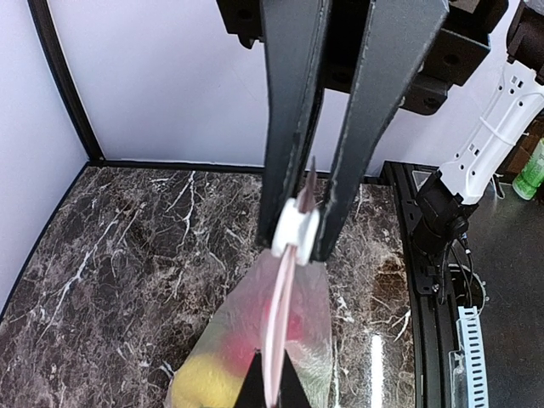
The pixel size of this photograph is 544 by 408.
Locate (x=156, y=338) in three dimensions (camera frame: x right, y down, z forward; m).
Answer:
(-0.156, 0.192, 0.371)

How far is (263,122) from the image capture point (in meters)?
0.58

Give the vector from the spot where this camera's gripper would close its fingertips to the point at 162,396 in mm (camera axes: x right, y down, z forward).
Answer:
(-139, 202, 224)

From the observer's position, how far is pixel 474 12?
65 mm

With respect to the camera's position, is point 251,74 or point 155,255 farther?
point 251,74

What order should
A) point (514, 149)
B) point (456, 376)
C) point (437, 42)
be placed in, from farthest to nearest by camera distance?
1. point (514, 149)
2. point (456, 376)
3. point (437, 42)

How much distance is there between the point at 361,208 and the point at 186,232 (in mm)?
319

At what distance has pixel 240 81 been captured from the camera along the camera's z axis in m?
0.52

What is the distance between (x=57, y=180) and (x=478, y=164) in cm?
79.7

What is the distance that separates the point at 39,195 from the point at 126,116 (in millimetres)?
270

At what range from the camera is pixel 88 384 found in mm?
315

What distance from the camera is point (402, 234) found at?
48.1 centimetres

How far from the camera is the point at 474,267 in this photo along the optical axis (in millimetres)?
420

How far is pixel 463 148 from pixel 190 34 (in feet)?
1.56

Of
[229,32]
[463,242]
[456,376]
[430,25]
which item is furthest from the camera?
[463,242]

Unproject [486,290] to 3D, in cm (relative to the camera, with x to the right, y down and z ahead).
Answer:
(38.4, 14.7, 38.9)

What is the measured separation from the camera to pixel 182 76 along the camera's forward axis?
0.52 metres

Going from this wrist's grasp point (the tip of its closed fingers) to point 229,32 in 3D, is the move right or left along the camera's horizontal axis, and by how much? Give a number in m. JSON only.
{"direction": "left", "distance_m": 0.018}

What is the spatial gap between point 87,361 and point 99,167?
0.45 meters

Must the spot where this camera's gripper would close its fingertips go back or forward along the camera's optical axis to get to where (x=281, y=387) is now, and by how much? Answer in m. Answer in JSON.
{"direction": "back", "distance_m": 0.025}

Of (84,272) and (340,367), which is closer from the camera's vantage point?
(340,367)

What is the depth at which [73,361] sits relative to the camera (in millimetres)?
335

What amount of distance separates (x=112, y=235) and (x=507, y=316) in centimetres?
72.3

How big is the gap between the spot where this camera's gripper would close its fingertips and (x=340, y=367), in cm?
31.4

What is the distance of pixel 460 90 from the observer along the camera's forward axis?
45.6cm

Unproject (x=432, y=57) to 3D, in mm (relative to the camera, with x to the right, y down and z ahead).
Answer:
(62, -55, 86)

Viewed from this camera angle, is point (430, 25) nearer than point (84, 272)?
Yes
